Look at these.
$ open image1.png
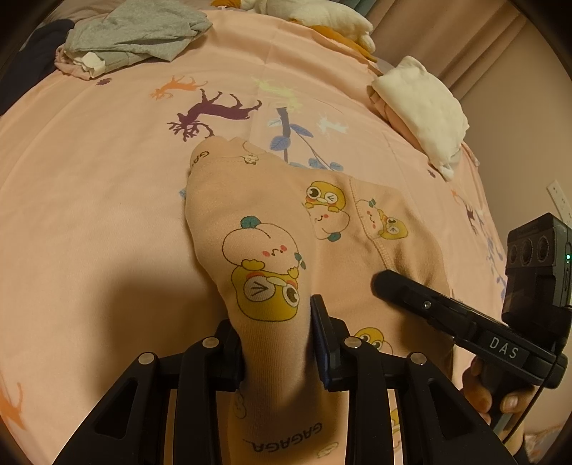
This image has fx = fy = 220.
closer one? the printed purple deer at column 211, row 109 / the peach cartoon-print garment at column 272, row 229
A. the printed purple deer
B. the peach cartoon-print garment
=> B
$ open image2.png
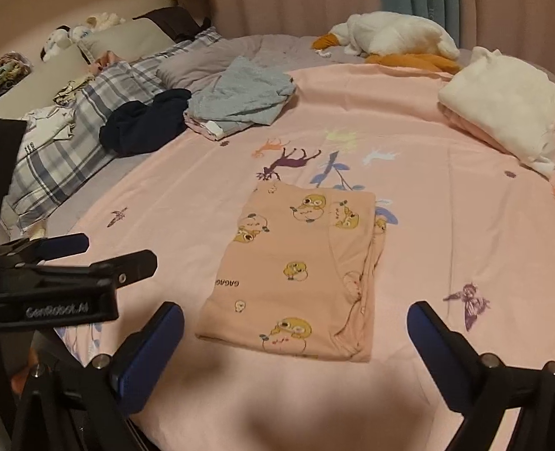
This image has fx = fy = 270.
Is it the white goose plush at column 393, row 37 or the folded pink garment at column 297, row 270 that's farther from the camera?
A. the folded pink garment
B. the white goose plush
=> B
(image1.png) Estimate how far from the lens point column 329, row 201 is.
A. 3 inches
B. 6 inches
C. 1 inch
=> B
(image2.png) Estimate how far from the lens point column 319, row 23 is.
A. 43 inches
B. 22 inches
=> A
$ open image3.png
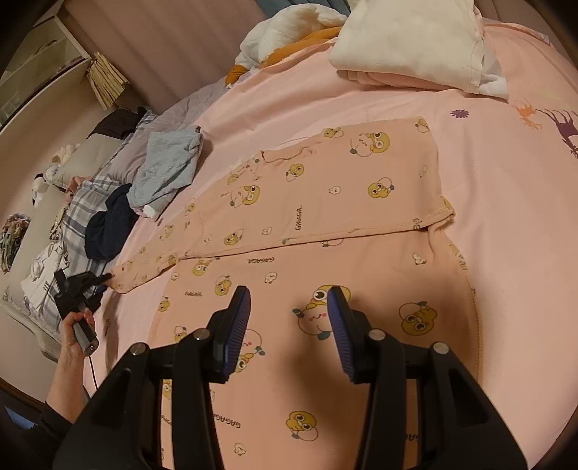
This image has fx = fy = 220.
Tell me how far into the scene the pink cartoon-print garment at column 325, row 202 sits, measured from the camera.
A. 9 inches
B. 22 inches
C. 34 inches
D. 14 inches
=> A
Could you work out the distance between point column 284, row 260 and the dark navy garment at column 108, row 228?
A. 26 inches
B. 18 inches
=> A
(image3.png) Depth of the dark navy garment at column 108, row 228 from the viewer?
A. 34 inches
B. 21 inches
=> B
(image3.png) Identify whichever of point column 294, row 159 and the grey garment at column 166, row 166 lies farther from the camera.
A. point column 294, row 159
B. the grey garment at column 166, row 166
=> B
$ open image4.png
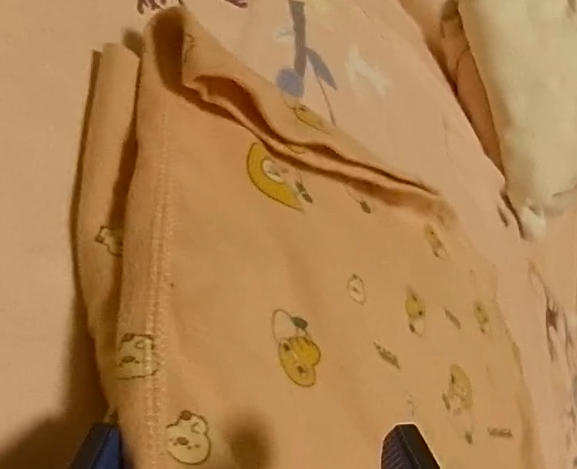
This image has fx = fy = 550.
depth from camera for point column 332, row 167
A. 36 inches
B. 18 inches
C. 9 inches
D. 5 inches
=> C
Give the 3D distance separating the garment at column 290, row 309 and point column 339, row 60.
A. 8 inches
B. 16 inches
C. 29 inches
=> A
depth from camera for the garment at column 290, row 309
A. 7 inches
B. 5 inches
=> A
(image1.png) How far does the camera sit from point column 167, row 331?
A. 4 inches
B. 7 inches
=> A
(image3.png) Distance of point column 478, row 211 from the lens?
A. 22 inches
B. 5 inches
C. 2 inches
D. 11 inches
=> B
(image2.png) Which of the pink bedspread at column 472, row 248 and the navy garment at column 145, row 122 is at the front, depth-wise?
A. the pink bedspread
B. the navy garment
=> A
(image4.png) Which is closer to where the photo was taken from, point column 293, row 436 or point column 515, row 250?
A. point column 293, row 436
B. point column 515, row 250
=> A
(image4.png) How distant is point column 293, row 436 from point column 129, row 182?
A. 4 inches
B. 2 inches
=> A
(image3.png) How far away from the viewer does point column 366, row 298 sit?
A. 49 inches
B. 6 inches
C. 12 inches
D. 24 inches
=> B
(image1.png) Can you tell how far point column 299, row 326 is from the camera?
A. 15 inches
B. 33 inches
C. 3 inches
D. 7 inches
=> C
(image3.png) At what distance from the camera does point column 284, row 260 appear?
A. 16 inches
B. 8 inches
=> B
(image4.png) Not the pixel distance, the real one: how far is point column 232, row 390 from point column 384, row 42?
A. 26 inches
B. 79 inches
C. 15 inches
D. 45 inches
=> C
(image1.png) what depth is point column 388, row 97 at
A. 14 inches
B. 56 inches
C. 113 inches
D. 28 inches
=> A
